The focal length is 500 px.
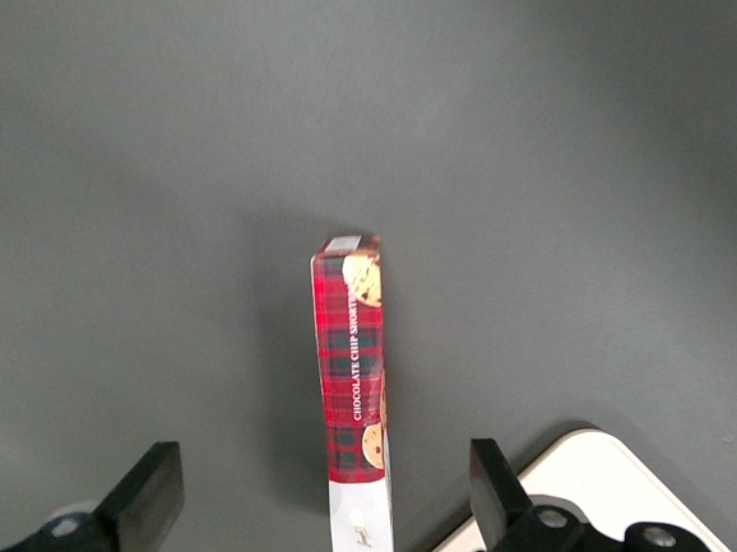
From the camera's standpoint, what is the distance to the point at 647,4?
0.35m

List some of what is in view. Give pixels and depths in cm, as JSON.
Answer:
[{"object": "tray", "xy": [584, 481], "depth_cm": 40.5}, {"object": "red cookie box", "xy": [355, 379], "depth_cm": 30.2}]

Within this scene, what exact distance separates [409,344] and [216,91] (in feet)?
0.77

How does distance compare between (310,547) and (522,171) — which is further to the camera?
(310,547)

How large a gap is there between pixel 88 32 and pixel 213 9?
0.09 metres

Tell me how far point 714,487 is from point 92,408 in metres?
0.52

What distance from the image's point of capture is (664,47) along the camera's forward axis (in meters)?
0.35

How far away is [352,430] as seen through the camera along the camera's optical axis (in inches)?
12.06

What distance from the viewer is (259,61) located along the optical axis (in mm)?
343

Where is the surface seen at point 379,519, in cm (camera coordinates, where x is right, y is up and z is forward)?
(0.7, -15.8, 31.8)

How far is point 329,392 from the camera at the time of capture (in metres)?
0.30

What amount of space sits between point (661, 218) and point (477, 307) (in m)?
0.15

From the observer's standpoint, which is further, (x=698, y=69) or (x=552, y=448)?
(x=552, y=448)

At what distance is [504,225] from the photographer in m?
0.37

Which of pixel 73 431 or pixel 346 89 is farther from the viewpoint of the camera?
pixel 73 431

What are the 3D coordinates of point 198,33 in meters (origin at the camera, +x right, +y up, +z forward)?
(-0.117, 0.167, 0.339)

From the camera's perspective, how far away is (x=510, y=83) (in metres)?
0.35

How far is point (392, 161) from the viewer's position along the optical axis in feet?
1.18
